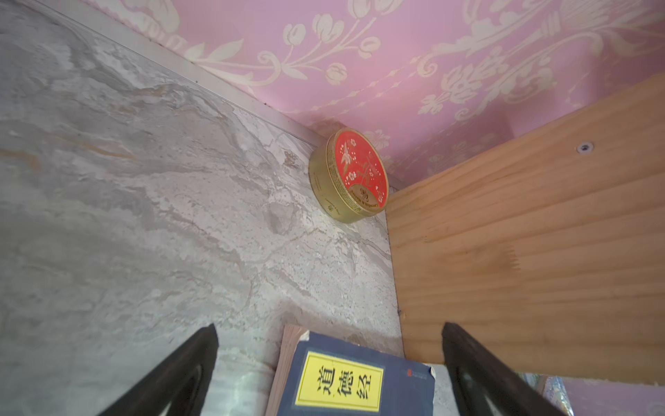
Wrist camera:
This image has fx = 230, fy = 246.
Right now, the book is 5 inches from the gripper tips.
